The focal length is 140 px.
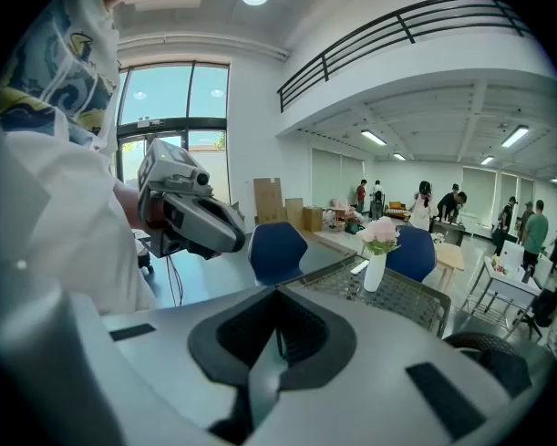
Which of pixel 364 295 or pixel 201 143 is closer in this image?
pixel 364 295

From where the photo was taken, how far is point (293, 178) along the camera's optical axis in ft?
10.957

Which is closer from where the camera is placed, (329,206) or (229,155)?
(229,155)

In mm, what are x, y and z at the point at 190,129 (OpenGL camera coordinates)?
(-1801, 1914, -2224)

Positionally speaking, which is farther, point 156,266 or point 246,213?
point 246,213

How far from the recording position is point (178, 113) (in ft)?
6.462

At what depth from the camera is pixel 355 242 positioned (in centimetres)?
276.1

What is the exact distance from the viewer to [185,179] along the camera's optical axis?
6.30 inches

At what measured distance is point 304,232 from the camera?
354.6 cm

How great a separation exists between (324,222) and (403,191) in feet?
11.298

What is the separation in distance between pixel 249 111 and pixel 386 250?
3.309 meters

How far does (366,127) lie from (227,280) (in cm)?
408.2

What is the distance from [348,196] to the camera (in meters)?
4.585

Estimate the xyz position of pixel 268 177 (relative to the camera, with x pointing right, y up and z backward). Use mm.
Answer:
(-228, 1029, -3015)

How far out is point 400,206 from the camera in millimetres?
4068

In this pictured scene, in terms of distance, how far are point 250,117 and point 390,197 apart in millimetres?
5478

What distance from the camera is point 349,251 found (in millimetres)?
2372

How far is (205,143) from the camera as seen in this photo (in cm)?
247.2

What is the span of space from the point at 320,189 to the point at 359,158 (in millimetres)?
2348

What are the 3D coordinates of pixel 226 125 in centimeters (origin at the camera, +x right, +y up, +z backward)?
(-109.7, 203.9, -243.6)

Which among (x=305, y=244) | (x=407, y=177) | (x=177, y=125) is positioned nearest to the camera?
(x=305, y=244)

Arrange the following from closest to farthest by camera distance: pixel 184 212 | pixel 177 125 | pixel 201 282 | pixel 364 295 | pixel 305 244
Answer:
pixel 184 212 < pixel 364 295 < pixel 305 244 < pixel 201 282 < pixel 177 125

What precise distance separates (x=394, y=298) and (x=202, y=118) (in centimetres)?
366.7
